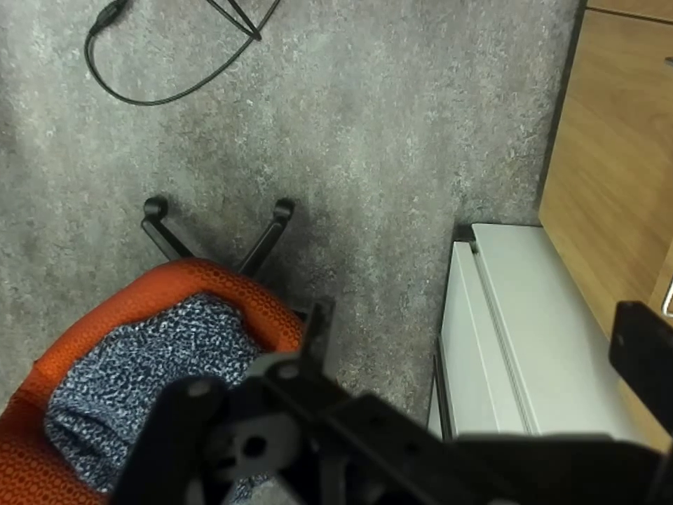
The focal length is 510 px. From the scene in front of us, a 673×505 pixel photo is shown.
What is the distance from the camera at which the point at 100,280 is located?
1601 mm

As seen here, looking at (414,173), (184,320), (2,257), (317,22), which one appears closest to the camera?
(184,320)

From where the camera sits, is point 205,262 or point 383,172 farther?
point 383,172

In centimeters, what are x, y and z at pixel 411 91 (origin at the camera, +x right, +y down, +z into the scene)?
(17.7, -37.7, 119.4)

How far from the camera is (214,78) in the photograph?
125.0 centimetres

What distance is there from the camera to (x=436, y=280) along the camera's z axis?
142.6cm

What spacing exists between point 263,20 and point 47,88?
1.906ft

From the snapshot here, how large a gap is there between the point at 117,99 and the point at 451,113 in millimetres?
819

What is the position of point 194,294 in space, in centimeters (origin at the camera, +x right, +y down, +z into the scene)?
(-25.9, 7.7, 96.4)

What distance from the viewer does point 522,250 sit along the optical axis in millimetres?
1164

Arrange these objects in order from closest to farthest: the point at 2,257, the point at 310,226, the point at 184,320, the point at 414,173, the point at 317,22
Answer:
the point at 184,320
the point at 317,22
the point at 414,173
the point at 310,226
the point at 2,257

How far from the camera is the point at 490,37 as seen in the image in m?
1.11

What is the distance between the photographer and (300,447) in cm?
11.6

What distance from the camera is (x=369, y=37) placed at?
115.2 cm

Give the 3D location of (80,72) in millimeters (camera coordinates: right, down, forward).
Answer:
(-616, -435, 1289)

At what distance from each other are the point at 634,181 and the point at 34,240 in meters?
1.55

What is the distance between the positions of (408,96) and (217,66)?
17.89 inches

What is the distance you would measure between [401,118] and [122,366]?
0.81 m

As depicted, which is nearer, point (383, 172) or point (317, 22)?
point (317, 22)

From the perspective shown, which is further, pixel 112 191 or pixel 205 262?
pixel 112 191

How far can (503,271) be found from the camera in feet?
3.57

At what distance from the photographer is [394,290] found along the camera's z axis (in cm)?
146.2

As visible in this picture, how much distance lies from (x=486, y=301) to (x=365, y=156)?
48.7 cm
